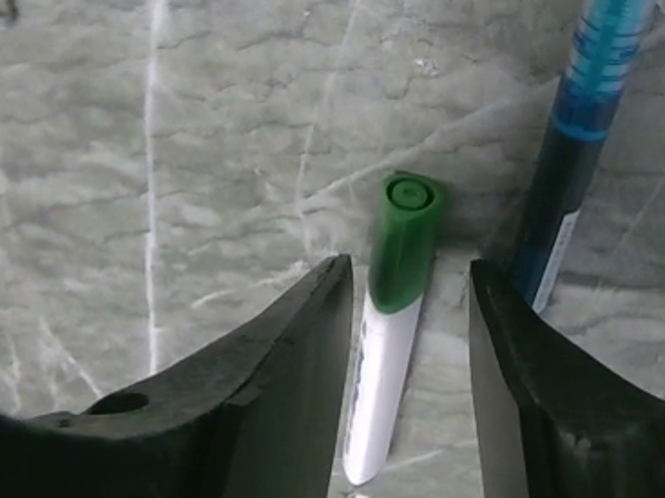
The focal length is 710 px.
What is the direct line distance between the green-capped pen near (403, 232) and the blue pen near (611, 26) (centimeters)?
5.8

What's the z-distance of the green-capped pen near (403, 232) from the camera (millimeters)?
137

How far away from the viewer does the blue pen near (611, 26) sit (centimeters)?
9.2

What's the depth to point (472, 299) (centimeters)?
14.7

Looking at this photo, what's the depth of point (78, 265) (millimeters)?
208

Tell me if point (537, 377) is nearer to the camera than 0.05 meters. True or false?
False

